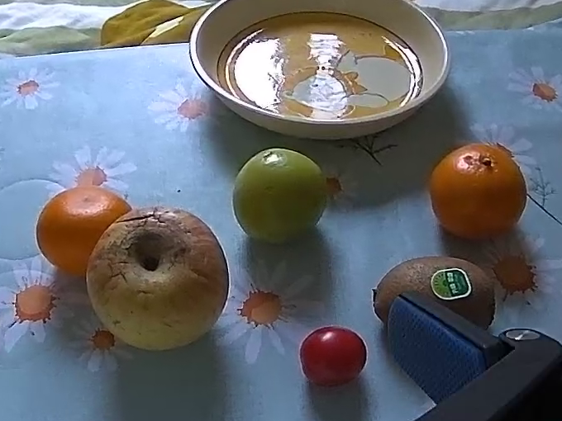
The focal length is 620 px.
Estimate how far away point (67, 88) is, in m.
0.497
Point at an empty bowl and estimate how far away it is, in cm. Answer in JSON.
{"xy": [429, 37], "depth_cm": 45.7}
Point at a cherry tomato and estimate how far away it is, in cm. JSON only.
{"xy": [332, 355], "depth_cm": 28.5}
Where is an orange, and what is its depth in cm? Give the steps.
Location: (82, 229)
Edges: (49, 261), (101, 188)
Apparent size = sqrt((101 - 49)**2 + (261 - 188)**2) = 90 px
True size ~ 5.2 cm
Distance from the camera = focal length * true size / apparent size = 620 * 5.2 / 90 = 35.8 cm
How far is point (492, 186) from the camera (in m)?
0.322
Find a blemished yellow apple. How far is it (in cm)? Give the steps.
Location: (158, 279)
Edges: (151, 208), (164, 350)
Apparent size = sqrt((164 - 151)**2 + (350 - 208)**2) = 143 px
True size ~ 7.1 cm
Distance from the camera = focal length * true size / apparent size = 620 * 7.1 / 143 = 30.8 cm
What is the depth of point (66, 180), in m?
0.422
